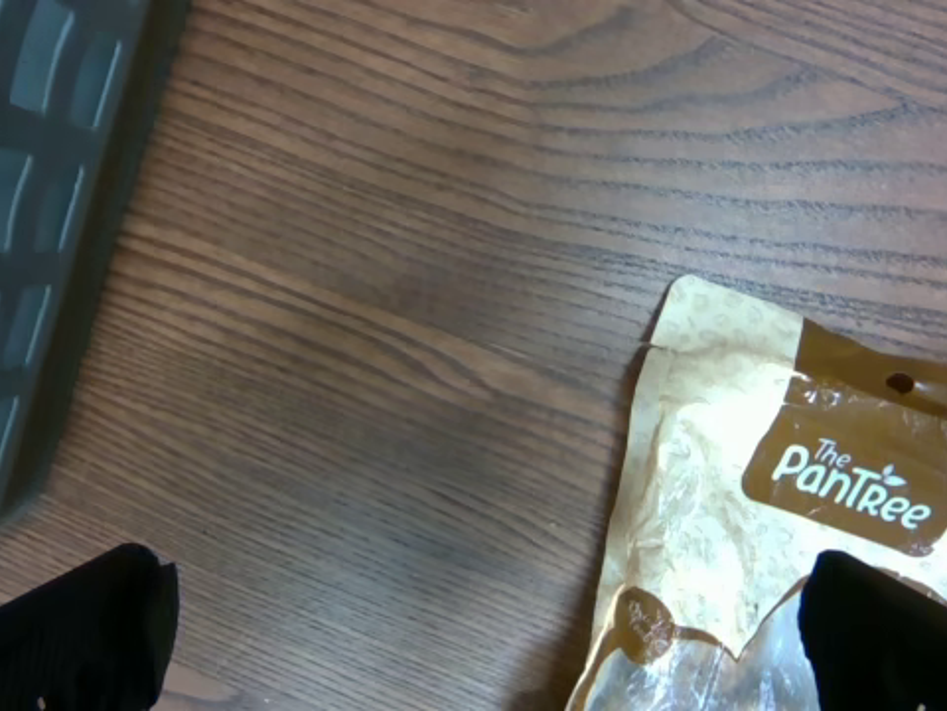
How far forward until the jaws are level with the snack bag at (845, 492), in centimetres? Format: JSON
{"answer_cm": 9.7}
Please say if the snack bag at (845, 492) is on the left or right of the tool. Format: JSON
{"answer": "right"}
